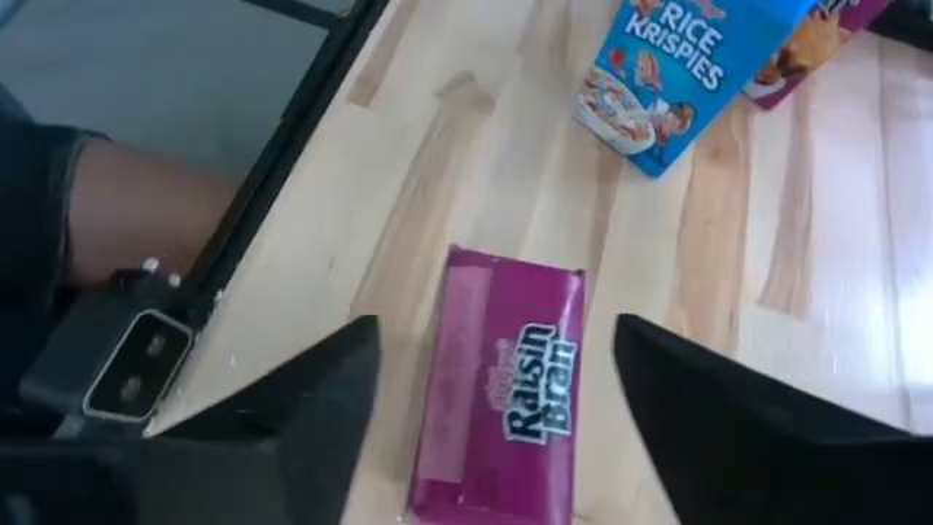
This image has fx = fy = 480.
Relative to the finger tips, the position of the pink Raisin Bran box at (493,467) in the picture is lower.
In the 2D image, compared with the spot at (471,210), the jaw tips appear lower.
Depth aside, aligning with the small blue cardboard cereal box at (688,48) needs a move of 0.100 m right and 0.071 m up.
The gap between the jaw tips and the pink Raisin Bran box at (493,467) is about 0.030 m.
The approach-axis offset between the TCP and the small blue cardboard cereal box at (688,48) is 0.157 m.
